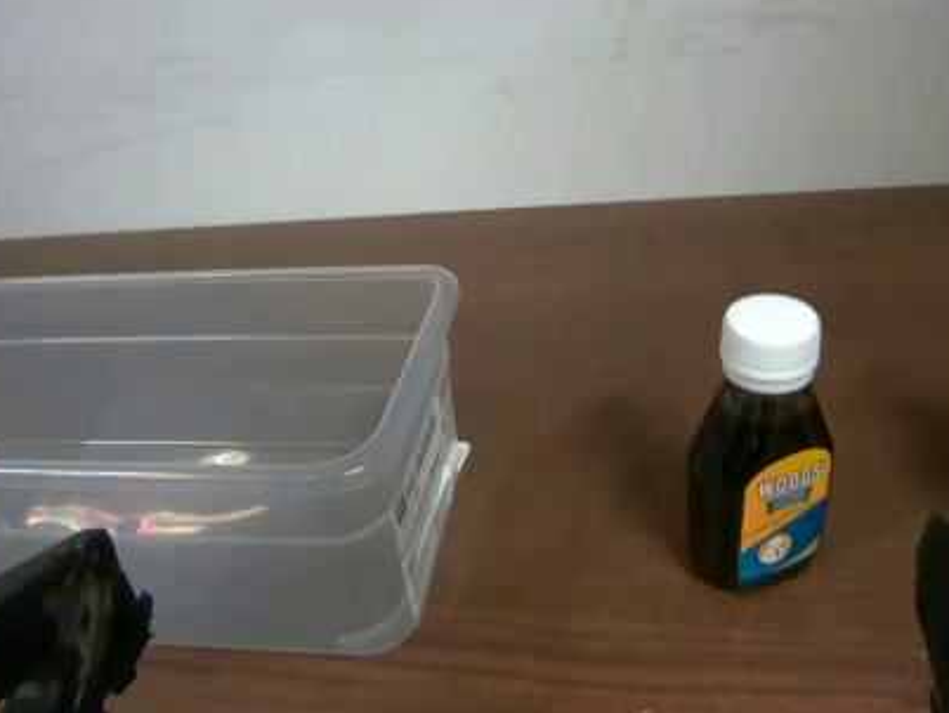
left or right the bottle at (761, 449): right
nearer jaws the white cap at (770, 326) vs the container at (204, 411): the white cap
fingertips to the bottle at (761, 449) along approach axis: 13.8 cm
